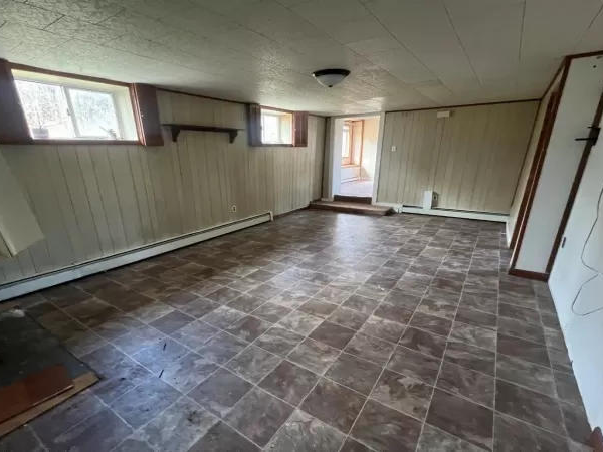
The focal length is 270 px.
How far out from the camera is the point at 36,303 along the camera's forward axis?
2.46 m

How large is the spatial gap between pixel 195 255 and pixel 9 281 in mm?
1895

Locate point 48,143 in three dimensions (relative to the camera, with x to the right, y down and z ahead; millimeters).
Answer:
(-2579, -843, 2570)

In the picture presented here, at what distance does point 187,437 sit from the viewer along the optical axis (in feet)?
4.48

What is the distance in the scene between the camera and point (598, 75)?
2.57 metres

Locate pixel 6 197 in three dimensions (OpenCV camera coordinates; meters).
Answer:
(-1.97, -0.19, 1.67)

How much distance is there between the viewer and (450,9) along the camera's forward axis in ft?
5.41

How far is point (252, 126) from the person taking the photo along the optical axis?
4.86m

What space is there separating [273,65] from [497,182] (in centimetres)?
503

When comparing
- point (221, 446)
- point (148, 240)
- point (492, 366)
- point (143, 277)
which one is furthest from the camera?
point (148, 240)

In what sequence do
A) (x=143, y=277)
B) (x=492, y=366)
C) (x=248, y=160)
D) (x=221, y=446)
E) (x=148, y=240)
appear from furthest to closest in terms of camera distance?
(x=248, y=160) → (x=148, y=240) → (x=143, y=277) → (x=492, y=366) → (x=221, y=446)

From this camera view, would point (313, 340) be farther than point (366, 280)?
No

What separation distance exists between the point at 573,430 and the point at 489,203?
499cm

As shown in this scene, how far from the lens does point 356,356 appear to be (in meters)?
1.98

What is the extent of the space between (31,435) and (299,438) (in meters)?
1.41

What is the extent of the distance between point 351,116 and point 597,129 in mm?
4651

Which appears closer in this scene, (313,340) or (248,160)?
(313,340)

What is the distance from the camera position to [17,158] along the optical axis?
2.42 meters

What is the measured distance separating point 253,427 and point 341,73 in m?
3.01

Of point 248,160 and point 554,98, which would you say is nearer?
point 554,98

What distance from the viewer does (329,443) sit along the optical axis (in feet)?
4.51

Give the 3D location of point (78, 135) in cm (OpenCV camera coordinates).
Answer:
(-253, -103, 289)

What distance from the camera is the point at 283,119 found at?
19.8 ft
